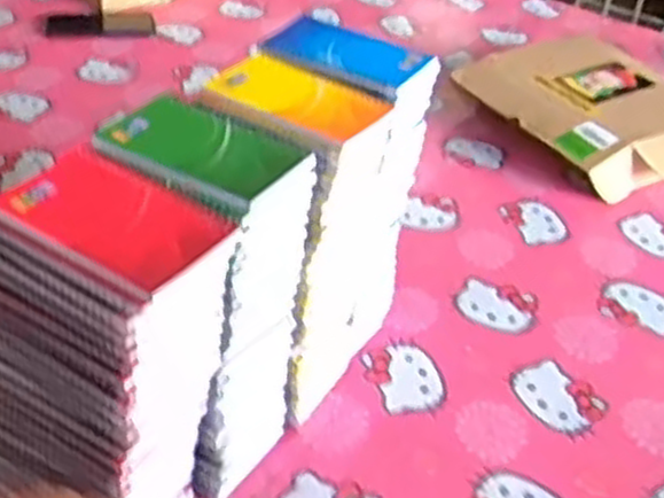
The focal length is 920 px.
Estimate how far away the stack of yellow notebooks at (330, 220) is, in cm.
77.1
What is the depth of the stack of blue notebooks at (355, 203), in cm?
83.6
